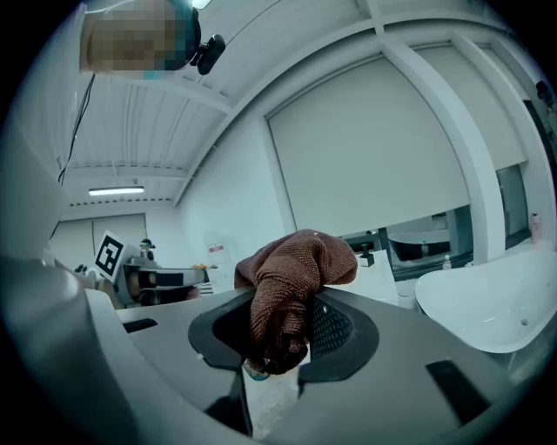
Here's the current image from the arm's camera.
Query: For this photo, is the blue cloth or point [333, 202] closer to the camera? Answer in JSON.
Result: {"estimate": null}
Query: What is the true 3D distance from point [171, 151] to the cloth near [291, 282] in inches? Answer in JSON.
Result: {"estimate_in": 116.8}
